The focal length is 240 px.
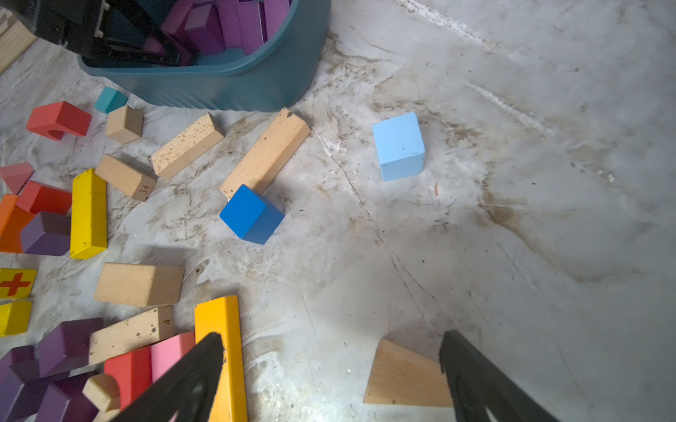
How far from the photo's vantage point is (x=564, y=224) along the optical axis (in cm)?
14.4

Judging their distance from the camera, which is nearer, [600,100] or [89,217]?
[600,100]

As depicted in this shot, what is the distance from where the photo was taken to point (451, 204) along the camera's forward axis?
0.164 meters

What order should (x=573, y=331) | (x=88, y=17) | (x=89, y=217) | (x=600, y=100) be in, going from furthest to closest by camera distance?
(x=89, y=217)
(x=88, y=17)
(x=600, y=100)
(x=573, y=331)

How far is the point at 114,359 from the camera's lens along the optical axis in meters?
0.176

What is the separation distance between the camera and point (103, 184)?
0.879 ft

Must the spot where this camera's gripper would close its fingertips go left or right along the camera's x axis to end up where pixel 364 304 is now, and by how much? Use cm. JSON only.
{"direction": "right", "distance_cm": 2.1}

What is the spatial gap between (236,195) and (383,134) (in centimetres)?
11.5

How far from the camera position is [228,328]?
6.77 inches

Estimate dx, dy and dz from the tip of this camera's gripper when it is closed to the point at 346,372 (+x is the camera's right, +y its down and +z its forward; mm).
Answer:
(9, 50, 61)

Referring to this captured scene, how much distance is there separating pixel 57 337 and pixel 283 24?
0.296 metres

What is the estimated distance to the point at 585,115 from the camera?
15.5 centimetres

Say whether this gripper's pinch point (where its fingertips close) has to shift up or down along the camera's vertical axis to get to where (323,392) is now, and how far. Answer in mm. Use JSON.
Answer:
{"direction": "down", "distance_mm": 62}

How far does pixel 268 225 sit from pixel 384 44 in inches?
7.14

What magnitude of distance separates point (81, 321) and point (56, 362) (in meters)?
0.029

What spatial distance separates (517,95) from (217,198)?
0.839ft

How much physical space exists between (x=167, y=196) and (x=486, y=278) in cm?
28.5

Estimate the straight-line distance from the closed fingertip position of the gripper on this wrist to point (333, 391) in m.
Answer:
0.086

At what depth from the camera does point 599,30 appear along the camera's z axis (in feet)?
0.546

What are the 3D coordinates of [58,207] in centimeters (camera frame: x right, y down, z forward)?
(-31.4, -0.2, 27.1)

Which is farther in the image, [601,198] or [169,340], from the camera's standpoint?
[169,340]

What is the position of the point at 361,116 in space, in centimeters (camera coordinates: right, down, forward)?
(2.4, -7.4, 20.2)

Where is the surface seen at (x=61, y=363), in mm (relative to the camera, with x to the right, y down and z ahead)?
(-221, 117, 193)

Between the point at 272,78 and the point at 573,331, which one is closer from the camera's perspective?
the point at 573,331

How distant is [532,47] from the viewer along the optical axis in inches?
6.94

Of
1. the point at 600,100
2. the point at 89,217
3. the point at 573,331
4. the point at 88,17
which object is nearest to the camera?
the point at 573,331

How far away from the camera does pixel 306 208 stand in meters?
0.193
